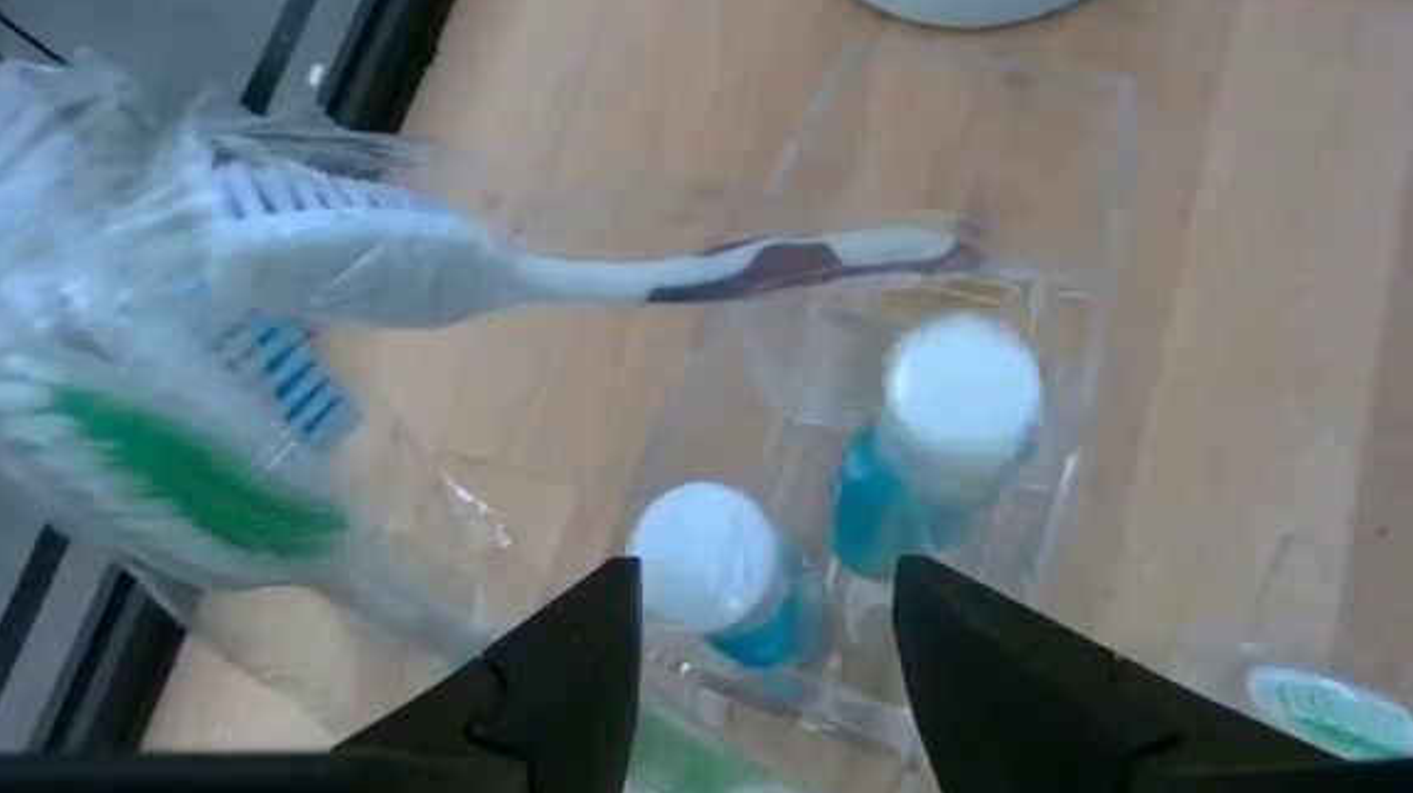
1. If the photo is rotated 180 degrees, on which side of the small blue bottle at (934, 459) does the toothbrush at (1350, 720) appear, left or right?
left
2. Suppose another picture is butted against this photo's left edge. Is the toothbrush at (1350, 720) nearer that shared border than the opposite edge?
no
